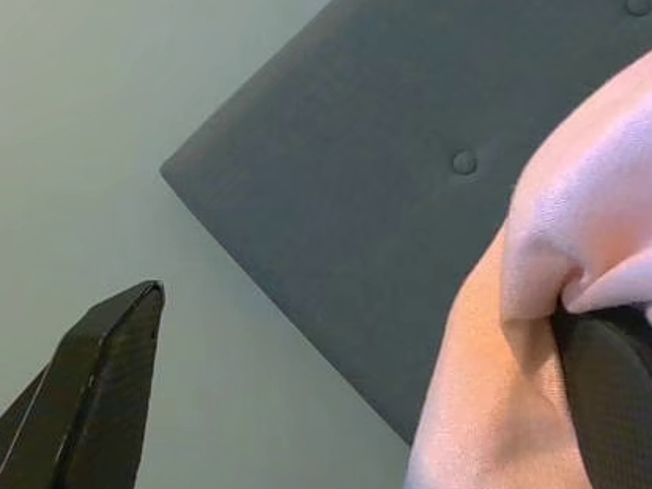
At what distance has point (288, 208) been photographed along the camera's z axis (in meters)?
0.603

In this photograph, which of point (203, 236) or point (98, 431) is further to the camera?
point (203, 236)

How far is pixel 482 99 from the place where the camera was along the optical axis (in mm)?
602

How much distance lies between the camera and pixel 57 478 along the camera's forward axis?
0.225 ft

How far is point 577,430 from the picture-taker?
95 millimetres

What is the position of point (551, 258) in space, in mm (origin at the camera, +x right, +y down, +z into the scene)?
(31, 2, 88)

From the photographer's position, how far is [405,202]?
0.602 metres

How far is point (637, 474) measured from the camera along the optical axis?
7.7cm

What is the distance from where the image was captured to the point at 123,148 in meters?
0.679

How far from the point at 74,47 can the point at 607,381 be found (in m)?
0.706

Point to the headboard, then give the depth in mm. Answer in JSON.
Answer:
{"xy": [460, 142], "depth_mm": 602}

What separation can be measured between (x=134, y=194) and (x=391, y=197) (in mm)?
279

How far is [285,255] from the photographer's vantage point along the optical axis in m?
0.604

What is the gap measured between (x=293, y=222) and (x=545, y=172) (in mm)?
521

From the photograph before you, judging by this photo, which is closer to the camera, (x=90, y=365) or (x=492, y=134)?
(x=90, y=365)

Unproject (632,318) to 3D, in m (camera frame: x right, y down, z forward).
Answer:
(0.039, 0.009, 0.083)
